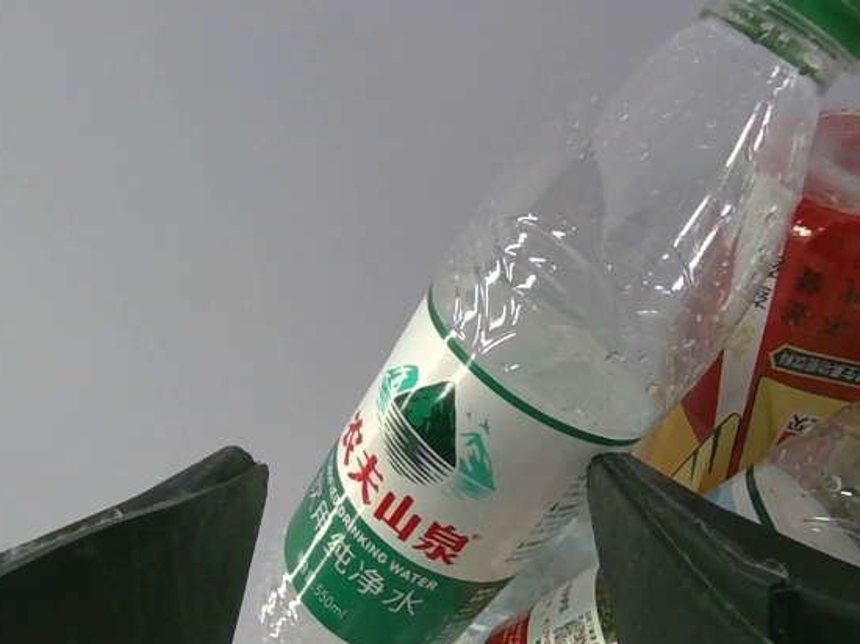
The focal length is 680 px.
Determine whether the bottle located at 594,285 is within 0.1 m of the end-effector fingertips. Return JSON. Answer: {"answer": true}
